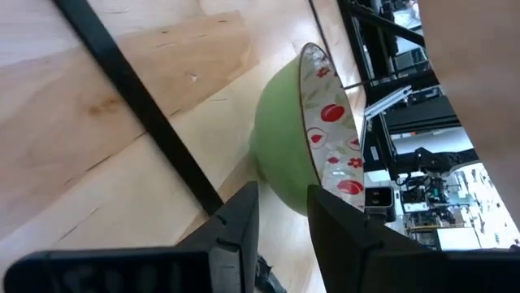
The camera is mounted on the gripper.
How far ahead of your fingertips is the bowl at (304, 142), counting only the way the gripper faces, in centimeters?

2.8 centimeters

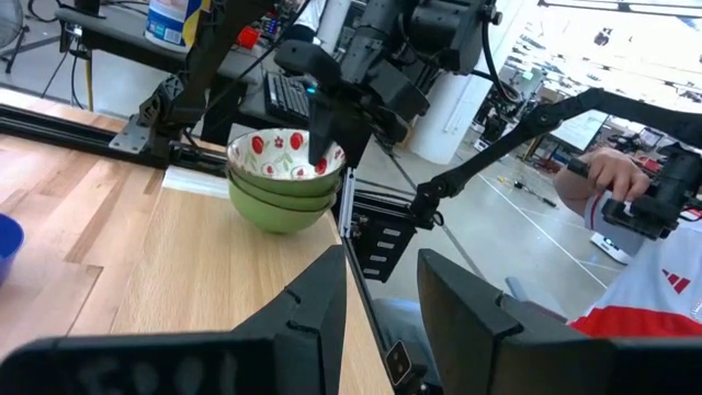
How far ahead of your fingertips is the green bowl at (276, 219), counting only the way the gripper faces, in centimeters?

22.4 centimeters

